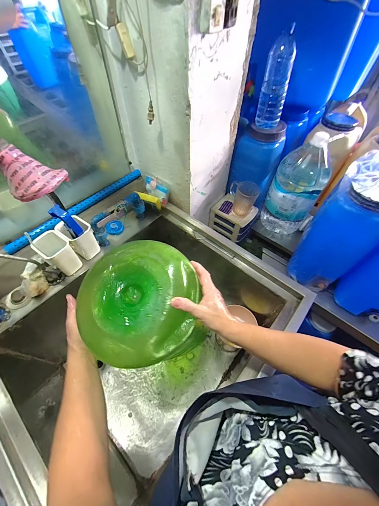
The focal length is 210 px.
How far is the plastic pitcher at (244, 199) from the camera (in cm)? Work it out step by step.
Edge pixels: (252, 182), (235, 215)
Physical span ≈ 15.3 cm
Span in pixels = √((252 − 235)² + (215 − 182)²) = 37 px
Depth = focal length × physical span ÷ span in pixels = 210 × 15.3 ÷ 37 = 86.8 cm
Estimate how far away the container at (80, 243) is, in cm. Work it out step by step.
Edge pixels: (60, 221), (94, 257)
Physical span ≈ 14.9 cm
Span in pixels = √((94 − 60)² + (257 − 221)²) = 50 px
Depth = focal length × physical span ÷ span in pixels = 210 × 14.9 ÷ 50 = 62.6 cm
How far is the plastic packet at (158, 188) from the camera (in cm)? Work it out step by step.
Edge pixels: (145, 179), (168, 197)
Physical span ≈ 10.8 cm
Span in pixels = √((168 − 145)² + (197 − 179)²) = 29 px
Depth = focal length × physical span ÷ span in pixels = 210 × 10.8 ÷ 29 = 78.2 cm
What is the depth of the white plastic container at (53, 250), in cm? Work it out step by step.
Edge pixels: (40, 235), (77, 271)
Physical span ≈ 14.8 cm
Span in pixels = √((77 − 40)² + (271 − 235)²) = 52 px
Depth = focal length × physical span ÷ span in pixels = 210 × 14.8 ÷ 52 = 59.8 cm
